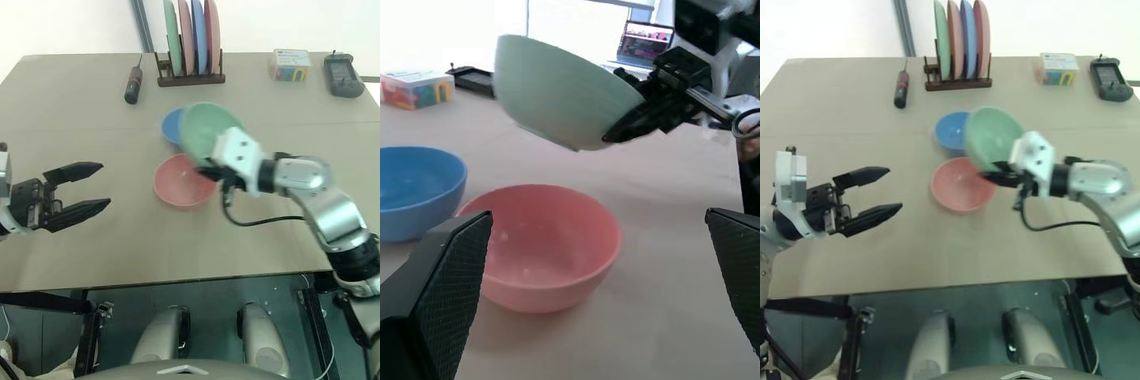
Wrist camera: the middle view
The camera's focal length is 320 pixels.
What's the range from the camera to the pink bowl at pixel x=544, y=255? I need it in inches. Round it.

About 12 in from the camera.

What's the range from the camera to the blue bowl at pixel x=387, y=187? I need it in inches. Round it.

About 14 in from the camera.

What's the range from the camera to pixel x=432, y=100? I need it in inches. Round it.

About 26 in from the camera.

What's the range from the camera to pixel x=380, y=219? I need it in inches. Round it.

About 10 in from the camera.

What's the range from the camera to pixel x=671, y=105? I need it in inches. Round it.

About 11 in from the camera.

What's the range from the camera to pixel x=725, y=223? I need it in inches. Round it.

About 4 in from the camera.

